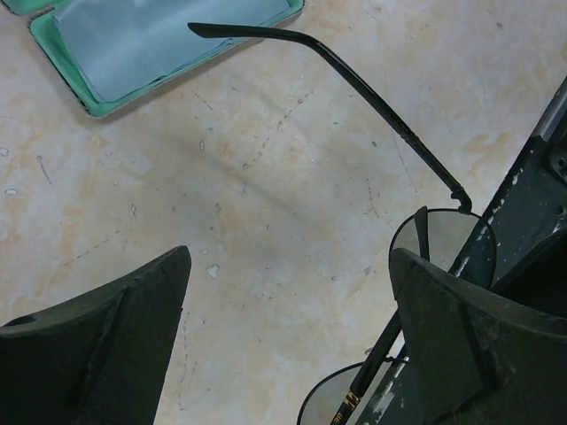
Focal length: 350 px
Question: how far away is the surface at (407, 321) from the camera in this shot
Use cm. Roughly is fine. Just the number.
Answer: 13

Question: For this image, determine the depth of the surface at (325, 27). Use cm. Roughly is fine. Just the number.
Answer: 25

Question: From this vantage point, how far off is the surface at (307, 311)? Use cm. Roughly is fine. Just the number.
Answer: 26

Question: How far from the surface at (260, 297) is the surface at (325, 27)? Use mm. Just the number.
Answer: 204

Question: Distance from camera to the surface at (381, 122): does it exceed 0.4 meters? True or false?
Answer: False

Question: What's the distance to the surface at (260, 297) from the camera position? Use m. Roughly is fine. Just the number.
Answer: 0.25

